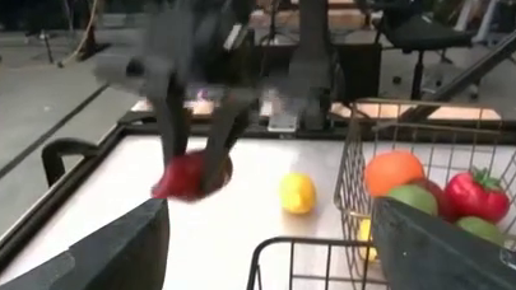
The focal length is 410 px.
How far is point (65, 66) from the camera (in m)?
4.196
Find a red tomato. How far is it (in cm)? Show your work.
Pixel: (478, 199)
Edges: (456, 211), (498, 186)
Span in the image = sqrt((498 - 456)**2 + (211 - 186)**2) = 49 px
True span ~ 5.6 cm
Depth = focal length * true span / span in the image = 410 * 5.6 / 49 = 46.9 cm
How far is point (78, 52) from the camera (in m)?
4.470
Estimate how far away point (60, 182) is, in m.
0.616
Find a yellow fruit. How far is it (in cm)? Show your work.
Pixel: (297, 188)
Edges: (297, 173), (297, 214)
Span in the image = 214 - 173 = 41 px
True span ~ 5.4 cm
Depth = focal length * true span / span in the image = 410 * 5.4 / 41 = 54.0 cm
